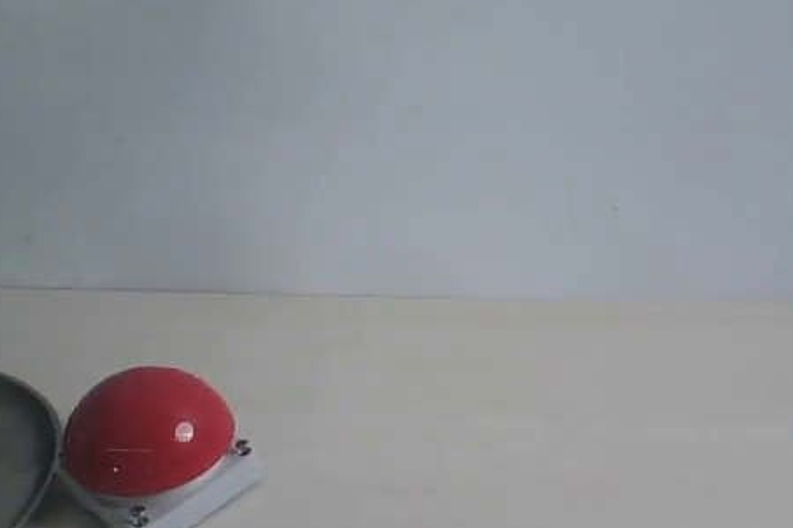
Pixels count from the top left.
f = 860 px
**Question:** Quick check: width of the red button in centimetres?
**Answer:** 8.9 centimetres

**Question:** Range to the red button in centimetres?
**Answer:** 46.0 centimetres

